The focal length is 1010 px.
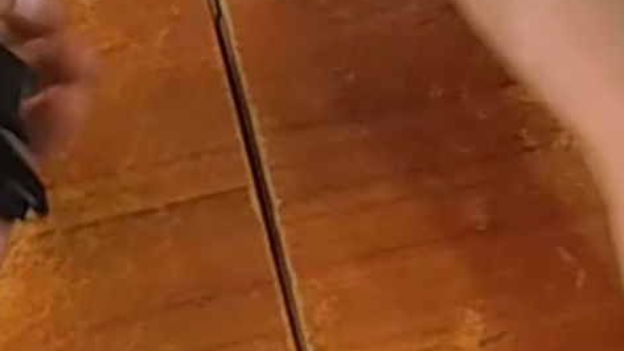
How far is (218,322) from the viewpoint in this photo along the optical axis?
0.351m

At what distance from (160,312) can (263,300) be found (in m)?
0.036

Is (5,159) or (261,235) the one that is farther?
(261,235)

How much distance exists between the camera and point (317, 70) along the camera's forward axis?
39.7 centimetres

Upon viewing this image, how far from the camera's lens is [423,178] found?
1.231ft

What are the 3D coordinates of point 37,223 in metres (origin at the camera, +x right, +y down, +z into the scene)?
(-0.101, 0.018, 0.367)

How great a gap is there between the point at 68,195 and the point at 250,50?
92 millimetres

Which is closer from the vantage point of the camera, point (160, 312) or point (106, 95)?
point (160, 312)

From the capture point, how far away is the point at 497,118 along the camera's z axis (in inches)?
15.25

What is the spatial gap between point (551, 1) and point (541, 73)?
2.0cm

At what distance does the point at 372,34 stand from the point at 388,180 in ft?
0.214

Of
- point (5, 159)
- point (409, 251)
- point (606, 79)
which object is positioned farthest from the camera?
point (409, 251)

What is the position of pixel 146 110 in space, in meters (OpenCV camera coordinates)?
(-0.064, -0.025, 0.390)

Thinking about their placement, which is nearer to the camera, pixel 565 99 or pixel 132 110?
pixel 565 99

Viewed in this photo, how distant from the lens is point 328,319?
35.0cm

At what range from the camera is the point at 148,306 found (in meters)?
0.353

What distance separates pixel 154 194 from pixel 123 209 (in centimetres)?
1.2

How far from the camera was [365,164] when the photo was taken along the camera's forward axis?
0.378m

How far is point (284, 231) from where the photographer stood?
364 millimetres

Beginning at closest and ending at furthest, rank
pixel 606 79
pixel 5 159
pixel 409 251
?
pixel 606 79 < pixel 5 159 < pixel 409 251

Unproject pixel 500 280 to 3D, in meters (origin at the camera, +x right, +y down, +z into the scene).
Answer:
(0.065, 0.036, 0.358)

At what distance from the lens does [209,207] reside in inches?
14.63

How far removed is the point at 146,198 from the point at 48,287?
0.157 feet
